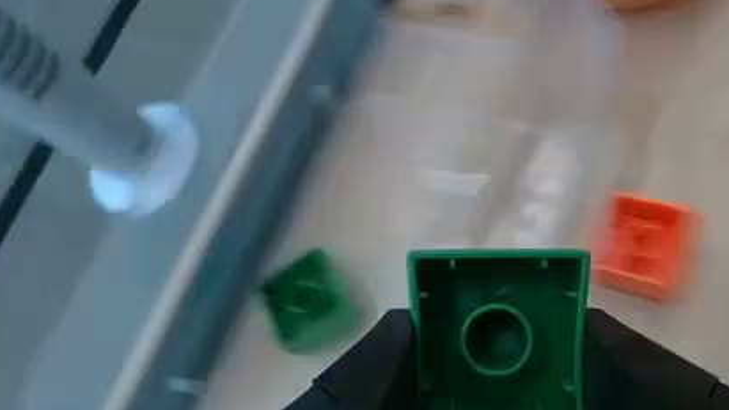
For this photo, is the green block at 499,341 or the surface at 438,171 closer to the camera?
The green block at 499,341 is the nearer one.
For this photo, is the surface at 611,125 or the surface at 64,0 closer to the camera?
The surface at 611,125 is the nearer one.
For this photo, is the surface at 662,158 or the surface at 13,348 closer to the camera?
The surface at 662,158 is the nearer one.
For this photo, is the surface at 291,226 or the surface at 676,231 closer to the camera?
The surface at 676,231 is the nearer one.
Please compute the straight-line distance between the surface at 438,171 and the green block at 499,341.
Somewhere around 6.3 inches.
